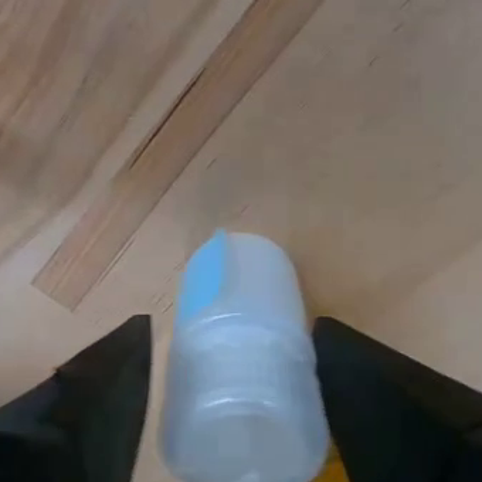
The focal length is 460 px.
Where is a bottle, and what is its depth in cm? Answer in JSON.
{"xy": [244, 426], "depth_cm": 8.6}
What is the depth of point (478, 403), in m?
0.065
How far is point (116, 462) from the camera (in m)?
0.076
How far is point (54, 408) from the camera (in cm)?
6.3
